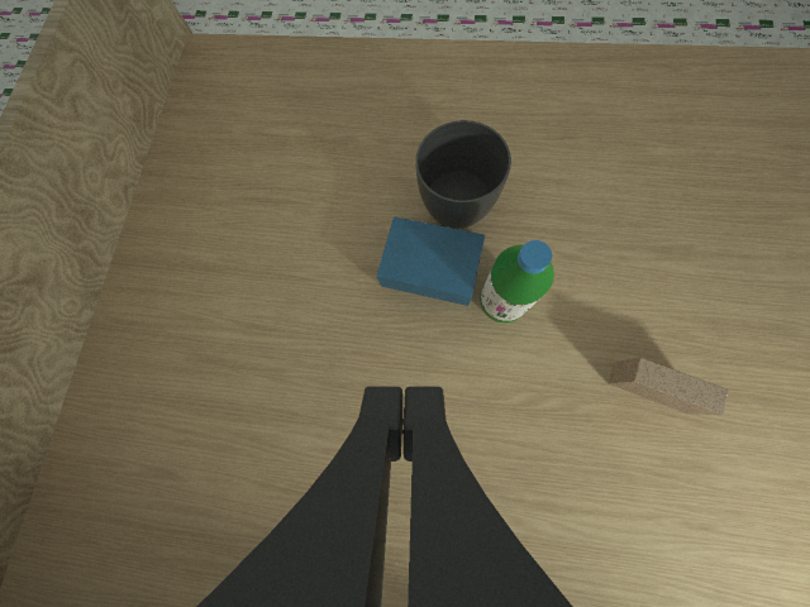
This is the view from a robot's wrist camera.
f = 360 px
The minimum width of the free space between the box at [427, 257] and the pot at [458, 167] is 1.2 cm.
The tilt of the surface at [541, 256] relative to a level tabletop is 0 degrees.
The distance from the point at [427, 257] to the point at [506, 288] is 13.4 cm.
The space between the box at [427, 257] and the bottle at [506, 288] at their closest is 1.3 cm.
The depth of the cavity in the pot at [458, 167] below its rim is 9.0 cm.
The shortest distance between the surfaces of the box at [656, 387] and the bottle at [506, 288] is 13.1 cm.
